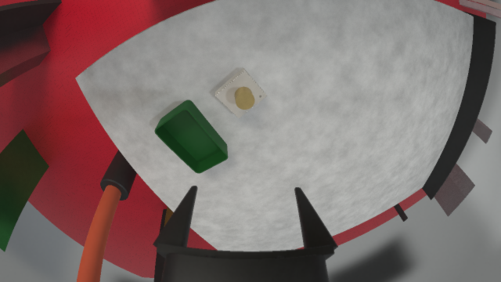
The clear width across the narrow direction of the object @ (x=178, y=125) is 3.0 inches.
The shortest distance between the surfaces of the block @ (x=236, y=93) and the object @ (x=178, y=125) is 1.8 inches.
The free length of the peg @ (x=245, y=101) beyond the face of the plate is 1.0 inches.
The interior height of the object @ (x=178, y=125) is 1.3 inches.
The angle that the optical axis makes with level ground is 53 degrees.
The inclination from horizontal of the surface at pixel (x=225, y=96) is 0 degrees.
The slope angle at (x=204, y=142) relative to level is 0 degrees.
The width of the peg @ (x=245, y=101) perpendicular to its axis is 1.2 inches.
